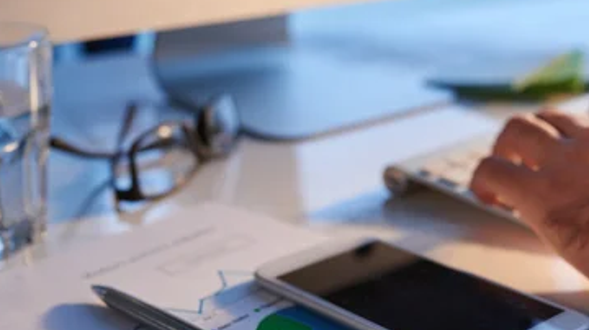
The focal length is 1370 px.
Operator: From this vantage point, how far off is the smartphone at pixel column 431, row 312? Tell me briefly.
Robot: I'd estimate 56.5 cm.
Operator: how long is the monitor stand at pixel column 288, row 79 actually, not in the image
Tell me briefly.
Robot: My estimate is 19.7 cm.
Operator: Now determine: the eyeglasses at pixel column 164, row 151 or the monitor stand at pixel column 288, row 79, which is farther from the camera? Tell me briefly.
Robot: That would be the monitor stand.
